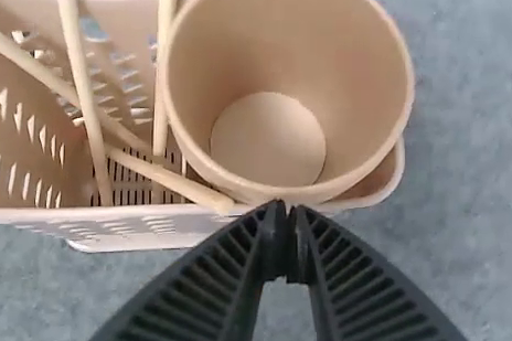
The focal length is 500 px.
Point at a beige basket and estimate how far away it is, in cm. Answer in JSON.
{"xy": [28, 181], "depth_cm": 21.3}
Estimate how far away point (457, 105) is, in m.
0.367
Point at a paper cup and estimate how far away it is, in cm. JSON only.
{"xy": [288, 85], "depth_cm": 21.5}
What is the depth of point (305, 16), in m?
0.177
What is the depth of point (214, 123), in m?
0.215
